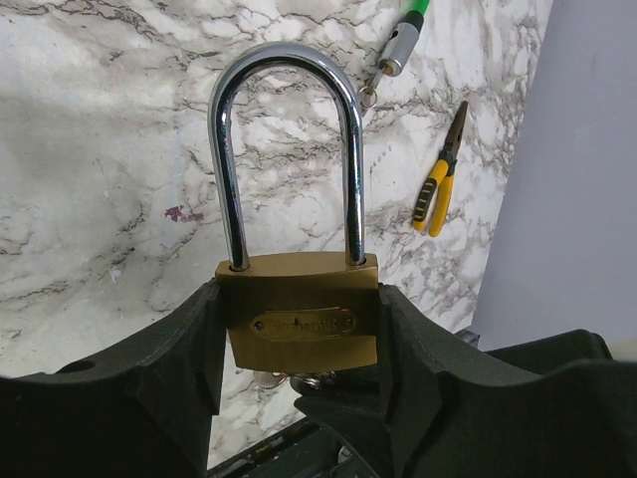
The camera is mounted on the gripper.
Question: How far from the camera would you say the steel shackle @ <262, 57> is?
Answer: Roughly 4.1 inches

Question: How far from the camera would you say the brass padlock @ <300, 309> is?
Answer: Roughly 5.4 inches

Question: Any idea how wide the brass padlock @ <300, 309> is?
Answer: Roughly 1.8 inches

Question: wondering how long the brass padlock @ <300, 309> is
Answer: Roughly 4.4 inches

